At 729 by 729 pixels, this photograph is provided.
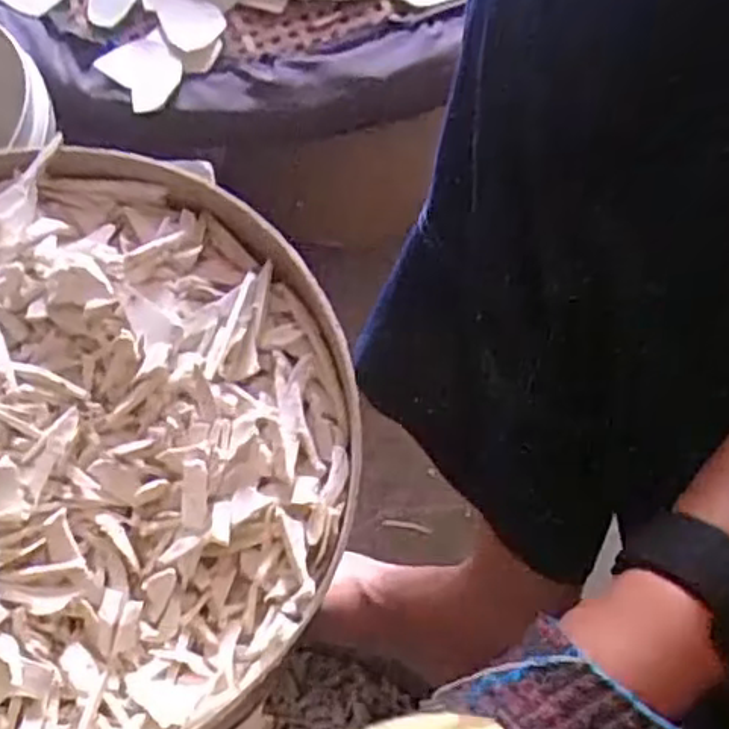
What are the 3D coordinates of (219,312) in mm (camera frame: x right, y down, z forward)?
(-71, -24, 400)

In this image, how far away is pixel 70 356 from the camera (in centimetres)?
37.7

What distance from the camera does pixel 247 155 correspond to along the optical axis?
0.874 m

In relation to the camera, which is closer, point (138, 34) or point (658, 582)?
point (658, 582)

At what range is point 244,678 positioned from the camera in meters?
0.344

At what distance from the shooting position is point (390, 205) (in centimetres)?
100.5

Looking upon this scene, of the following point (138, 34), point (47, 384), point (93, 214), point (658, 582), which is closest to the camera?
point (658, 582)

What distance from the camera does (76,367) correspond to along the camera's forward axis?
1.239 feet

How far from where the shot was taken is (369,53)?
817mm

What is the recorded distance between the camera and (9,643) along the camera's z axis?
0.321 meters

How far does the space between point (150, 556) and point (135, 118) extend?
560 mm

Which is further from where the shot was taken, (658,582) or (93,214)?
(93,214)

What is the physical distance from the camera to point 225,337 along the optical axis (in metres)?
0.395

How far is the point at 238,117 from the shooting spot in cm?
81.4

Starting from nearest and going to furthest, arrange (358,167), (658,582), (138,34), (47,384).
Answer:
(658,582) < (47,384) < (138,34) < (358,167)

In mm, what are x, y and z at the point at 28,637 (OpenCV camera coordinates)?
(-140, 113, 328)

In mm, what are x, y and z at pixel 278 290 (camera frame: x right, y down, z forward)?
(-45, -36, 418)

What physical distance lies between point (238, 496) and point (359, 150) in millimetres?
601

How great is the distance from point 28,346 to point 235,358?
0.318ft

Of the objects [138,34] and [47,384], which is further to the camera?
[138,34]

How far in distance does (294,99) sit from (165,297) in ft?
1.502

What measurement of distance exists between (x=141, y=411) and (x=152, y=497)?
0.041m

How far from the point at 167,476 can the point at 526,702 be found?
0.177 metres
